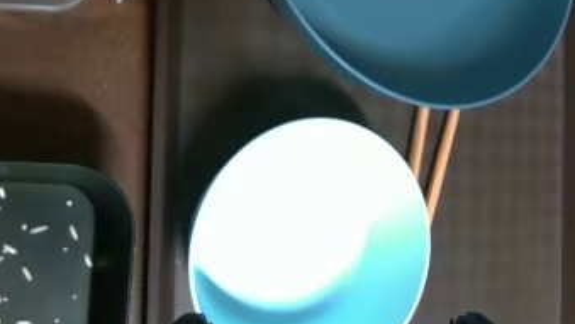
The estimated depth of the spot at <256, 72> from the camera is 279 mm.
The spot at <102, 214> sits 244 mm from the camera.
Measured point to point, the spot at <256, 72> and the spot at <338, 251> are 103 mm apart.
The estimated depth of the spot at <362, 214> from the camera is 293 mm.
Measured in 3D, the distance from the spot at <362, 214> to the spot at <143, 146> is 117 mm.
